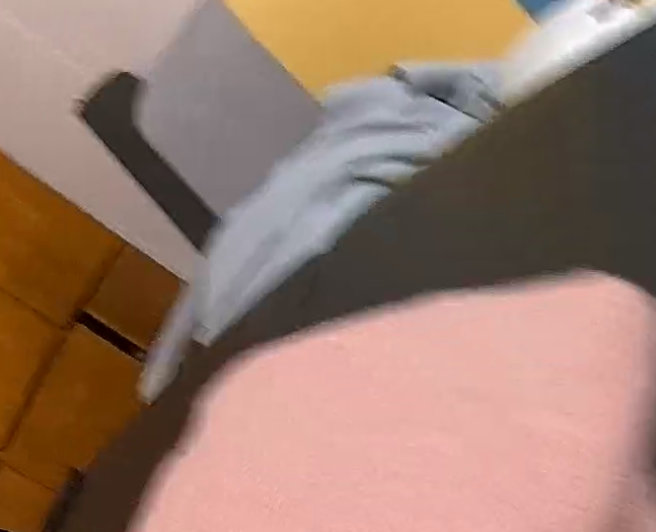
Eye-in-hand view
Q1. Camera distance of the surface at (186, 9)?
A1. approximately 128.5 centimeters

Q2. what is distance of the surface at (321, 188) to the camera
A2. approximately 87.2 centimeters

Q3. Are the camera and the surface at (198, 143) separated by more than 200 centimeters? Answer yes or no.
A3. no

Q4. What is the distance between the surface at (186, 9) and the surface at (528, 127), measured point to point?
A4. approximately 113.5 centimeters

